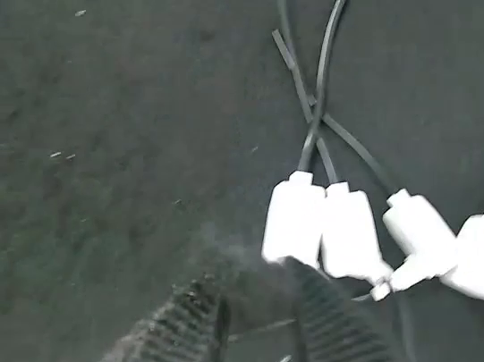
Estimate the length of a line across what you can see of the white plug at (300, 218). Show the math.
True size ≈ 3.1 cm
Opposite edges: (268, 214), (322, 221)
Apparent size = √((322 − 268)² + (221 − 214)²) = 54 px
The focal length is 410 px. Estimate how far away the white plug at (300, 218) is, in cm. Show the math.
Depth = focal length × true size ÷ apparent size = 410 × 3.1 ÷ 54 = 23.5 cm
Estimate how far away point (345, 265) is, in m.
0.231
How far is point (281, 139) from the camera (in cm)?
26.0
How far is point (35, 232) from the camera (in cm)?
24.0
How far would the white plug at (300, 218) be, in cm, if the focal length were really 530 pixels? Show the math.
Depth = focal length × true size ÷ apparent size = 530 × 3.1 ÷ 54 = 30.4 cm
